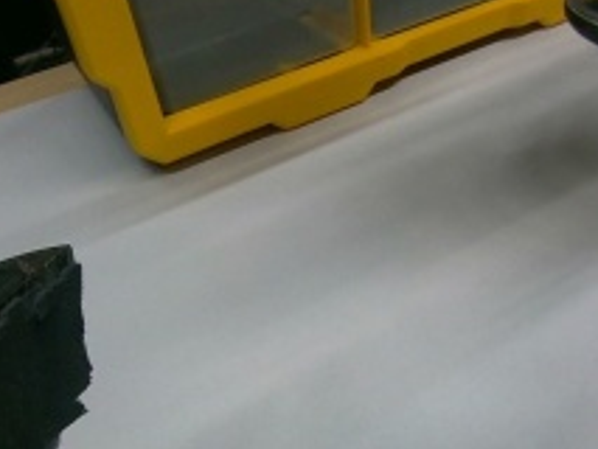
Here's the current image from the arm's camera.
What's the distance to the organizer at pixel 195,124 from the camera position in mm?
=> about 297 mm
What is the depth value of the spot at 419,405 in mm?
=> about 189 mm
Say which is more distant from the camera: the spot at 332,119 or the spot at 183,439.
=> the spot at 332,119
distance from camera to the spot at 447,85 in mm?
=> about 343 mm
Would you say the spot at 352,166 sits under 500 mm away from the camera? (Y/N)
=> Y
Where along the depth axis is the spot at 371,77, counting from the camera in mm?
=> about 334 mm
